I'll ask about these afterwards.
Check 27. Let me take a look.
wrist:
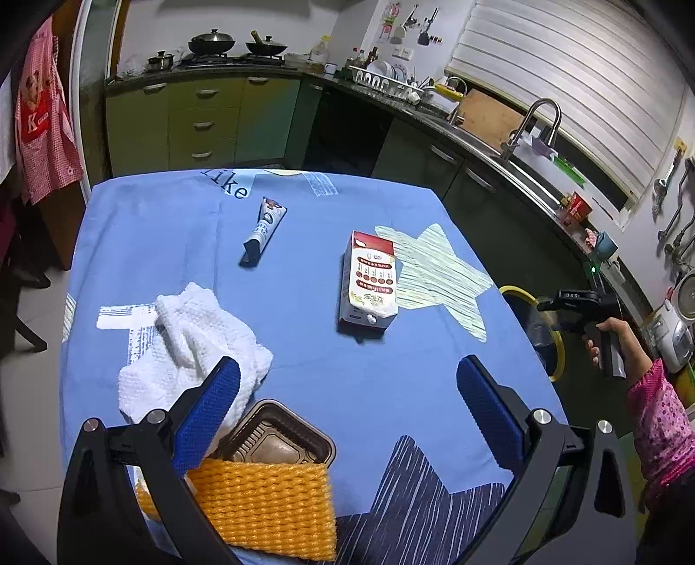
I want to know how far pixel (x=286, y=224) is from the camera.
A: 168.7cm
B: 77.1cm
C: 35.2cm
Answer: C
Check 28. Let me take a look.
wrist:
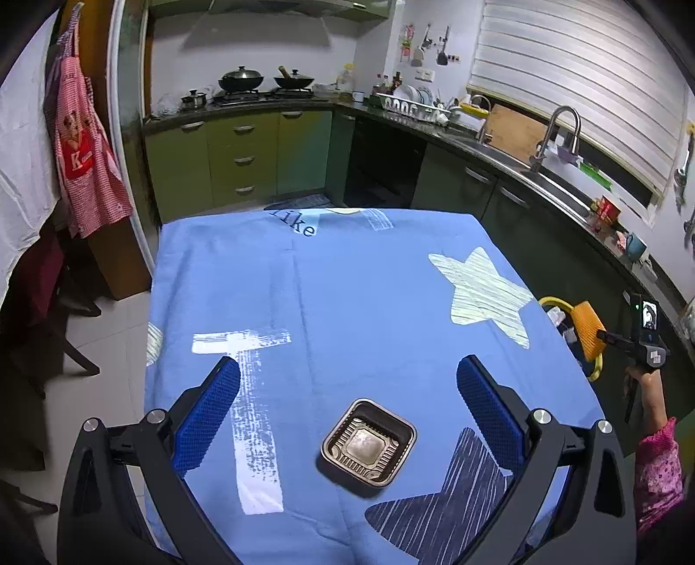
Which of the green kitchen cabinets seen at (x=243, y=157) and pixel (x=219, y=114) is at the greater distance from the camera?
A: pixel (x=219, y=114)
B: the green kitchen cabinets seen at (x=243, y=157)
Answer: B
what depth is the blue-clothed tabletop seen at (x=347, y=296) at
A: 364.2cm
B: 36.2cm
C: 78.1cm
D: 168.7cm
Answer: B
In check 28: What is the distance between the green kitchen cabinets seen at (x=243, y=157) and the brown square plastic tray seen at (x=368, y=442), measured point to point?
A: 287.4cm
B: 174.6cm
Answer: B
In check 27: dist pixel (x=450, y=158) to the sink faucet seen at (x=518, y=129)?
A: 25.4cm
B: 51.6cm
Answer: B
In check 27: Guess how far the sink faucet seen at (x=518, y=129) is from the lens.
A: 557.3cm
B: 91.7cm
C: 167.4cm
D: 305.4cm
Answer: B
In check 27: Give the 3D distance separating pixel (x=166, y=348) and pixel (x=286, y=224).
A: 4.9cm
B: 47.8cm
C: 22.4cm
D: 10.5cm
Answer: C
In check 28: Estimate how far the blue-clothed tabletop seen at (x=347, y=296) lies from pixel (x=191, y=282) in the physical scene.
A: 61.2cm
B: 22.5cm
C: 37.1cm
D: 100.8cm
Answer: B
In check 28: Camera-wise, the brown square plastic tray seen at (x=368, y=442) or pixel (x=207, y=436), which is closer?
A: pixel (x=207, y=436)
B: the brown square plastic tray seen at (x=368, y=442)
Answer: A
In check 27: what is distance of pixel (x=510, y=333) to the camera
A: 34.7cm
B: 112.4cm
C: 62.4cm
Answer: A
